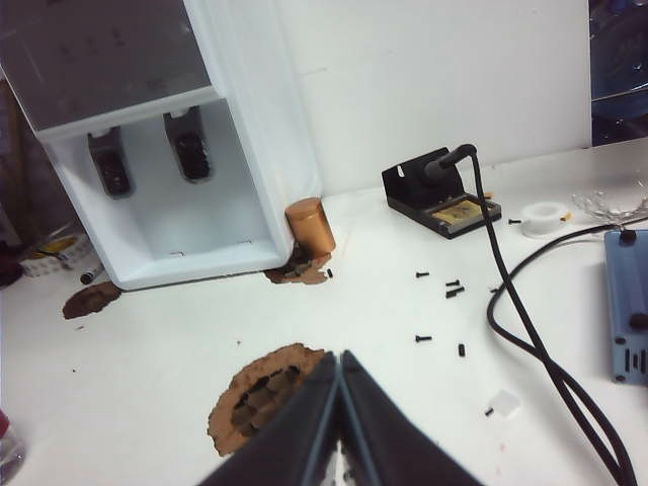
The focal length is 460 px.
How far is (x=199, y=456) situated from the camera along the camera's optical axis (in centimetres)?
33.1

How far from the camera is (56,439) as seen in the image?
38.6 cm

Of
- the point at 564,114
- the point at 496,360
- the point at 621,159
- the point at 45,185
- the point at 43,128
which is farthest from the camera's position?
the point at 45,185

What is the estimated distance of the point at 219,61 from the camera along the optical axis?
45.7cm

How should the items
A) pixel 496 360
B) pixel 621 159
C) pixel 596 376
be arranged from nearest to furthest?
1. pixel 596 376
2. pixel 496 360
3. pixel 621 159

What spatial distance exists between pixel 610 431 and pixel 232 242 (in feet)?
1.57

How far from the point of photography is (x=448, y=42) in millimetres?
654

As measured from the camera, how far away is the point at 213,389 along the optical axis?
1.291 ft

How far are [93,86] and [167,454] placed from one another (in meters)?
0.37

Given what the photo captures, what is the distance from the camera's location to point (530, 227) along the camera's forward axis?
1.620ft

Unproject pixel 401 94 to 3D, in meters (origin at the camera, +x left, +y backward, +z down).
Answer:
(-0.108, -0.694, -0.222)

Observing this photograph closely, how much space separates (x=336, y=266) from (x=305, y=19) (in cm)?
37.0

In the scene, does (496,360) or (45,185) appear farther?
(45,185)

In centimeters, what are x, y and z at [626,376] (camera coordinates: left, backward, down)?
(-18.8, -29.4, 8.5)

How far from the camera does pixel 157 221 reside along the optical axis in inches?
24.30

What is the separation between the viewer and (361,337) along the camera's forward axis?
407 mm

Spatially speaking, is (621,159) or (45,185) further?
(45,185)

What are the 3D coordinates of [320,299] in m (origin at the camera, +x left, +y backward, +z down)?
(0.010, -0.484, 0.060)

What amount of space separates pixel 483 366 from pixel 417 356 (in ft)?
0.17

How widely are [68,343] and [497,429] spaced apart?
47.5cm

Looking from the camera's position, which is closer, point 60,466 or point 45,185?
point 60,466

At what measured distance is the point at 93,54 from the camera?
18.30 inches

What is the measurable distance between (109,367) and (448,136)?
0.56 m
